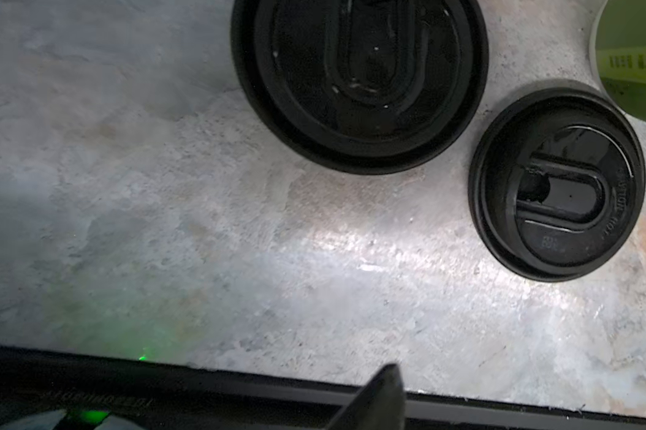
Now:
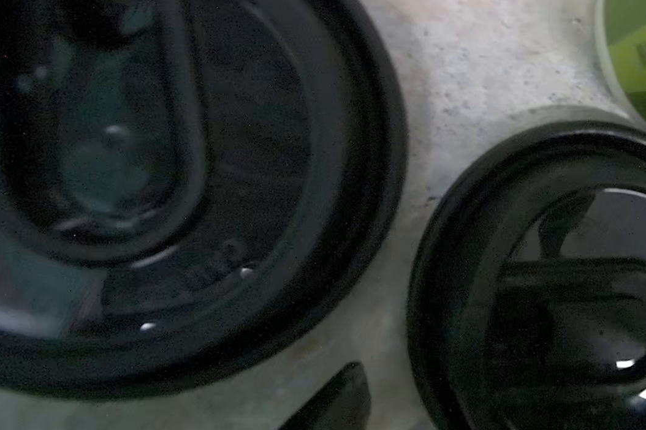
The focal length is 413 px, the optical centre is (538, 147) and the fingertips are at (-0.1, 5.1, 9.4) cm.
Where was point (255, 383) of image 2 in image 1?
[383, 187]
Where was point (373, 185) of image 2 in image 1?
[471, 100]
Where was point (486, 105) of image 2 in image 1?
[524, 66]
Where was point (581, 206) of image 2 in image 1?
[574, 133]
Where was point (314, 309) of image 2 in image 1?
[434, 151]
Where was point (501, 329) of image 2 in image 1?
[519, 180]
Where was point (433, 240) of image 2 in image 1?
[494, 134]
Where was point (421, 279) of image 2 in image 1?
[486, 151]
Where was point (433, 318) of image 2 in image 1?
[492, 170]
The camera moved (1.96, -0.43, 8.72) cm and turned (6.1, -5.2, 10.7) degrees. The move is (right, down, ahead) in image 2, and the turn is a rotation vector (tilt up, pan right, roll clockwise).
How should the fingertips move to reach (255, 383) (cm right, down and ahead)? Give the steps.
In image 1: (383, 187)
Lens distortion: small
Corrected for the turn = (383, 187) rotated by (-6.1, 5.2, -10.7) degrees = (436, 255)
Parallax in x = 436 - 255 = 181 px
Pixels from centre = 436 - 538 = -102 px
Depth = (focal length × move right - pixels from centre × move ahead) / parallax = (413 × 1.96 - (-102) × 8.72) / 181 = (809.48 - (-889.44)) / 181 = 1698.92 / 181 = 9.4 cm
Right of the camera ≈ -6.4 cm
Down from the camera ≈ 5.0 cm
From the fingertips = (right, down, depth) - fingertips = (-6.4, 5.0, 9.4) - (-0.1, 5.1, 9.4) = (-6.3, -0.1, 0.0) cm
Between the fingers? no
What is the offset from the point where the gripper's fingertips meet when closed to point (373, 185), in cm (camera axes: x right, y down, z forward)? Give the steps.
In image 1: (471, 100)
Lens distortion: small
Corrected for the turn = (471, 100) rotated by (-6.1, 5.2, -10.7) degrees = (506, 154)
Parallax in x = 506 - 373 = 133 px
Pixels from centre = 506 - 538 = -32 px
Depth = (focal length × move right - pixels from centre × move ahead) / parallax = (413 × 1.96 - (-32) × 8.72) / 133 = (809.48 - (-279.04)) / 133 = 1088.52 / 133 = 8.2 cm
Right of the camera = (x - centre x) × depth / focal length = (373 - 538) × 8.2 / 413 = -3.3 cm
Down from the camera = (y - centre y) × depth / focal length = (185 - 147) × 8.2 / 413 = 0.8 cm
From the fingertips = (right, down, depth) - fingertips = (-3.3, 0.8, 8.2) - (-0.1, 5.1, 9.4) = (-3.2, -4.3, -1.2) cm
Between the fingers? no
